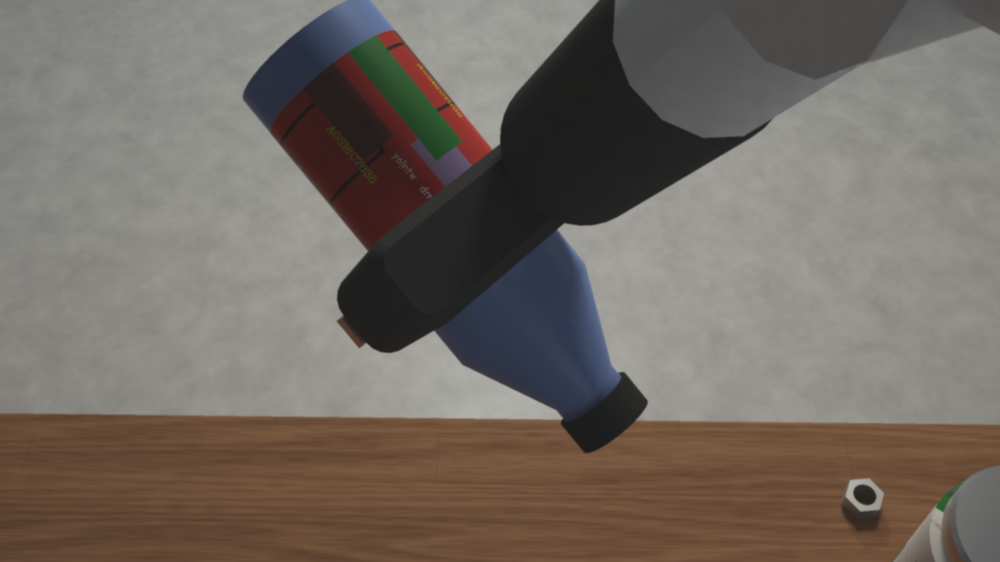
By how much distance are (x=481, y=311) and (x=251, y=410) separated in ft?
4.402

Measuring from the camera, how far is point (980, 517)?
18.21 inches

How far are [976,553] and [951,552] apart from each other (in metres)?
0.011

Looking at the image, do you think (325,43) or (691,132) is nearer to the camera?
(691,132)

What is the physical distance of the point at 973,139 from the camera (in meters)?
1.982

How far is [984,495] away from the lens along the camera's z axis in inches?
18.48

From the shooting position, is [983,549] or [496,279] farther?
[983,549]

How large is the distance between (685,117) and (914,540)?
0.387 meters

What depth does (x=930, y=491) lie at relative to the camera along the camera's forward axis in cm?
59.1

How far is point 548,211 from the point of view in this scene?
0.257 meters

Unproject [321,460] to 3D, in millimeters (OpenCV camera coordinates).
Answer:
(-105, 106, 602)

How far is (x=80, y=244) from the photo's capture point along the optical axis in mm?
1820

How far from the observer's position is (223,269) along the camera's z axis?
1.785 metres

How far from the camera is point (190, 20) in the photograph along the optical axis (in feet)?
7.215

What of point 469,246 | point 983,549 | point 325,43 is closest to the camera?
point 469,246

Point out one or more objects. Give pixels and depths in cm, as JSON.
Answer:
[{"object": "bottle", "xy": [398, 161], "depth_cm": 33.8}]

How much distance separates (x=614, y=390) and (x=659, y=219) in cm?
152.5

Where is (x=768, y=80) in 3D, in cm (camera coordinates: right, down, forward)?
(4.5, -3.4, 17.2)
